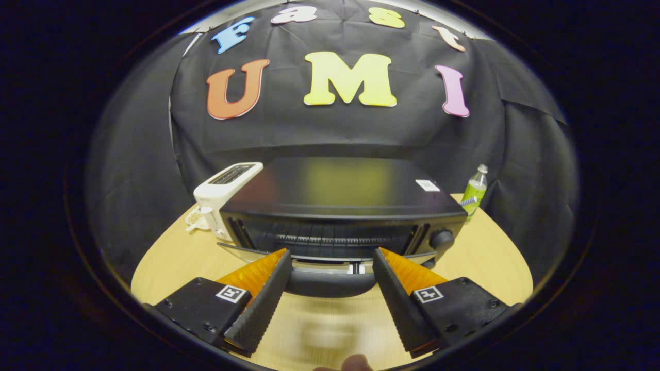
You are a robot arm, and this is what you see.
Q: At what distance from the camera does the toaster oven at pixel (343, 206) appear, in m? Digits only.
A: 0.183
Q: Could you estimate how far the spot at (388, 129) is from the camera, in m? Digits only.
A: 0.558
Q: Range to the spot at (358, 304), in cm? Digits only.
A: 22.7
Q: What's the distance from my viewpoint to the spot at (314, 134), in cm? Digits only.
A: 56.3
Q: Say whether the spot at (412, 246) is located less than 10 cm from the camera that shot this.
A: no
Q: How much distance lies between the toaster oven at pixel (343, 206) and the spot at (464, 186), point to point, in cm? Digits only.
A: 81.8
